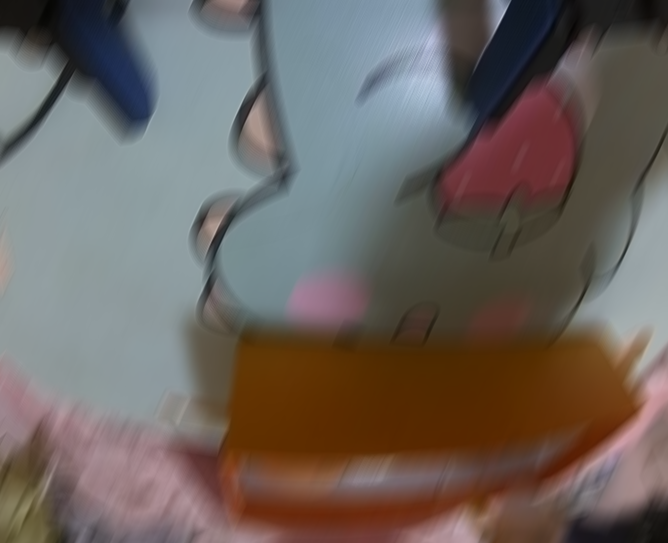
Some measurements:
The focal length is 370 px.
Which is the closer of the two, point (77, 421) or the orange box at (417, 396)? Of the two, point (77, 421) and the orange box at (417, 396), the one nearest the camera is the orange box at (417, 396).
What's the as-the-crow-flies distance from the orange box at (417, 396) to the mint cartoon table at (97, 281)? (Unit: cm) The Euclidean distance from the orange box at (417, 396) to the mint cartoon table at (97, 281) measures 15.5 centimetres.
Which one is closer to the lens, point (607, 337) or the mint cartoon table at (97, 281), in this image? Between the mint cartoon table at (97, 281) and point (607, 337), the nearer to the camera turns out to be the mint cartoon table at (97, 281).
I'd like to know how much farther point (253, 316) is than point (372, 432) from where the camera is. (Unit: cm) The camera's distance to point (253, 316) is greater than its distance to point (372, 432) by 2.7 centimetres.
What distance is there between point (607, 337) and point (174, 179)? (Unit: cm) Taking depth into account, point (607, 337) and point (174, 179) are 28.5 centimetres apart.
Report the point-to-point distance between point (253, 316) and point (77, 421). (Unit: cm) A straight line from point (253, 316) to point (77, 421) would be 44.4 centimetres long.
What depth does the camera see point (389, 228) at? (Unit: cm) Point (389, 228) appears at a camera distance of 14.0 centimetres.
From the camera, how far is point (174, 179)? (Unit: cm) From the lens, point (174, 179) is about 12.0 centimetres away.
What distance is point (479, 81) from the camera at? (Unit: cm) As far as I can tell, point (479, 81) is 9.5 centimetres from the camera.
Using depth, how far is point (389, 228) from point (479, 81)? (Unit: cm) Point (479, 81) lies at a distance from point (389, 228) of about 6.4 centimetres.
